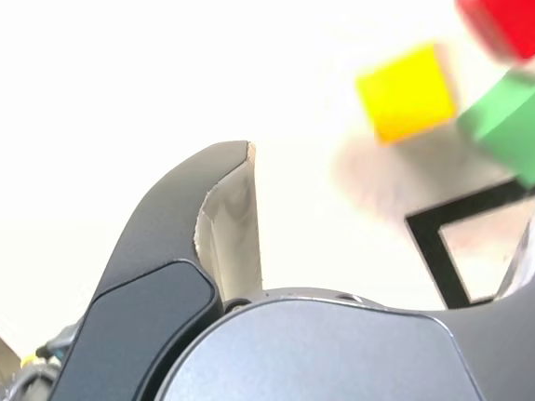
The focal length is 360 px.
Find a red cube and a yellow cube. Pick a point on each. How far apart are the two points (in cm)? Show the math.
Red cube: pixel (506, 5), depth ~ 15.9 cm
Yellow cube: pixel (407, 98), depth ~ 19.5 cm
Offset in the image plane ~ 4.4 cm
Depth offset = 19.5 - 15.9 = 3.6 cm
Straight-line distance = sqrt(offset in the image plane**2 + depth offset**2) = sqrt(4.4**2 + 3.6**2) = 5.7 cm
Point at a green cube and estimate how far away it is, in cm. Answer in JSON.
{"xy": [508, 122], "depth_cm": 18.0}
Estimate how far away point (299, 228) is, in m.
0.28
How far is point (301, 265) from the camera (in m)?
0.29
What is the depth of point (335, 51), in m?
0.22
